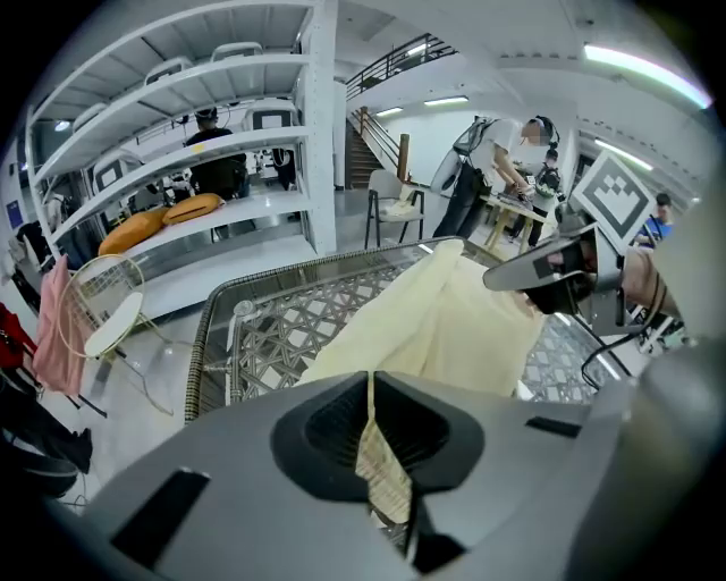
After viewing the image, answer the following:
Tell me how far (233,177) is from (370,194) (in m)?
1.241

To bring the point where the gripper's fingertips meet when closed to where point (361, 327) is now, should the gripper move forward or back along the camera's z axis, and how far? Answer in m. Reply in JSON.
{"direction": "forward", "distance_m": 0.075}

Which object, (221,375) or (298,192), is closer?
(221,375)

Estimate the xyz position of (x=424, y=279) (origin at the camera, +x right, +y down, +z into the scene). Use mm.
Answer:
(92, -15, 257)

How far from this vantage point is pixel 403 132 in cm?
396.2

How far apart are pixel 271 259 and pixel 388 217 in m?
0.990

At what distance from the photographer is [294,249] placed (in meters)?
1.388

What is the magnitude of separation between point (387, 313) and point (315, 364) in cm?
9.7

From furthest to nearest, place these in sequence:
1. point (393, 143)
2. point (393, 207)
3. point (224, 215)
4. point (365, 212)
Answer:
1. point (393, 143)
2. point (365, 212)
3. point (393, 207)
4. point (224, 215)

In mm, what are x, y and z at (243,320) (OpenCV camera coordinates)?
(-178, 46, 218)

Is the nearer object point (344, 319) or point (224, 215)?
point (344, 319)

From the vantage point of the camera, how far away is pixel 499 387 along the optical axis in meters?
0.133

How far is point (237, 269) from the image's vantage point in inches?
44.88

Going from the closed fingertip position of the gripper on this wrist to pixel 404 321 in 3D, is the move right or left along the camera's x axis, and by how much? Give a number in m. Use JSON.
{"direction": "right", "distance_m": 0.037}

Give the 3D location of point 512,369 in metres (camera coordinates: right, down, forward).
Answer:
(0.160, 0.088, 0.143)

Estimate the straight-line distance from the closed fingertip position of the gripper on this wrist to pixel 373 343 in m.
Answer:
0.056

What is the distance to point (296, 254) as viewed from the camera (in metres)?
1.322

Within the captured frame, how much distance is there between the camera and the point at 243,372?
161 millimetres

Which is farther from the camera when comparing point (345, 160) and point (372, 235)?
point (345, 160)

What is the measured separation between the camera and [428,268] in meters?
0.283

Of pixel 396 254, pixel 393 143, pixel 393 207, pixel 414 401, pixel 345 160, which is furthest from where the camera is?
pixel 393 143

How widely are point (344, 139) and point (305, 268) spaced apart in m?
3.638

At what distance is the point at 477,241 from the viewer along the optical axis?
87.12 inches

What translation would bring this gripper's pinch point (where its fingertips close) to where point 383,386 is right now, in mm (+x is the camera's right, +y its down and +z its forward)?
(3, 4, -17)

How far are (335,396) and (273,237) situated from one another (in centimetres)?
176.3

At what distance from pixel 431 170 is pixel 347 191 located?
2.561 m

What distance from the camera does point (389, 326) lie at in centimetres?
18.3
